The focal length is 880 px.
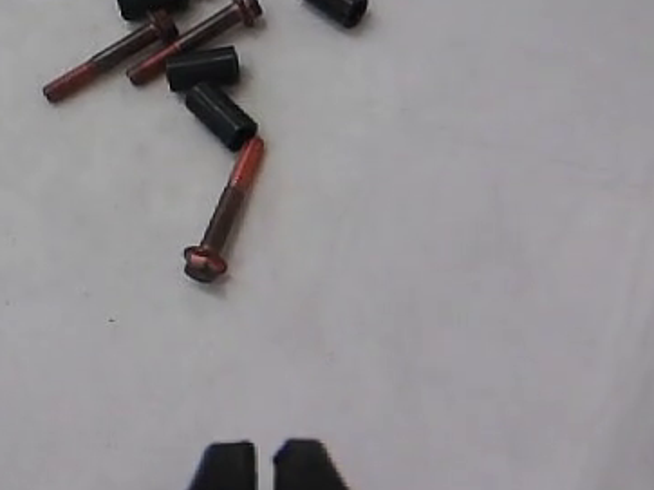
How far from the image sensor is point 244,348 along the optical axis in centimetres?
38.2

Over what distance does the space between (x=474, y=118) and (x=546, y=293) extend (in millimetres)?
90

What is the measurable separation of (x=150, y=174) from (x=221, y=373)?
10.6 centimetres

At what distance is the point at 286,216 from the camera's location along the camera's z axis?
0.41 m

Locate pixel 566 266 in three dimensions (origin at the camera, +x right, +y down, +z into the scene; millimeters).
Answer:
(101, 9, 386)

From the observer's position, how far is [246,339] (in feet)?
1.26

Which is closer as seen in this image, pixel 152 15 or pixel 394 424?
pixel 394 424

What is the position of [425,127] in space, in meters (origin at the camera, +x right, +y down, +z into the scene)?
(0.046, -0.055, 0.418)

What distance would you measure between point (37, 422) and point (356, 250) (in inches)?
6.20

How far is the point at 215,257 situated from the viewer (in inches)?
15.14

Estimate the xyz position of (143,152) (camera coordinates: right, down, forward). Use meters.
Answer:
(-0.089, -0.045, 0.425)

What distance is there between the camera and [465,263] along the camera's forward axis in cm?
39.0

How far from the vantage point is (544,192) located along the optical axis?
40.0 cm

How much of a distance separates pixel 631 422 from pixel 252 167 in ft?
0.63

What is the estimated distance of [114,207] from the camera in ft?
1.36

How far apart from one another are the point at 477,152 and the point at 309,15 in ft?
0.37

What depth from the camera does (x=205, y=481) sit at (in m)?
0.11

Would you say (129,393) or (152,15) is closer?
(129,393)

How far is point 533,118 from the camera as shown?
415 millimetres

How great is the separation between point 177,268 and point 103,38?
5.47 inches

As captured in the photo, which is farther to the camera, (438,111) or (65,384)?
(438,111)
